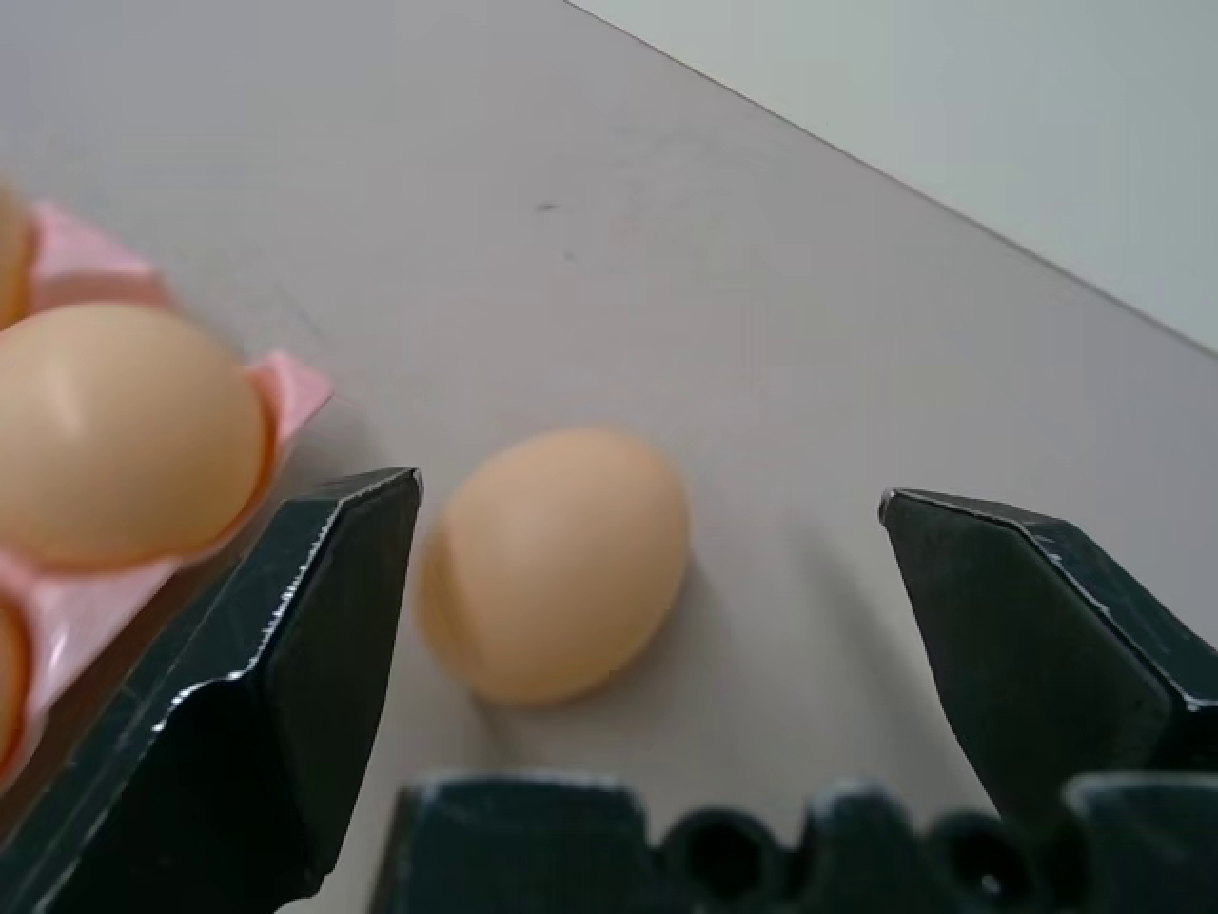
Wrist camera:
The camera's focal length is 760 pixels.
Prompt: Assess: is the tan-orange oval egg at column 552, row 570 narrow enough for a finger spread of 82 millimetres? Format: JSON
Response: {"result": true}

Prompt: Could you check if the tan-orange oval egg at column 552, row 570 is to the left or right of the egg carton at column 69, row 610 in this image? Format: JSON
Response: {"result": "right"}

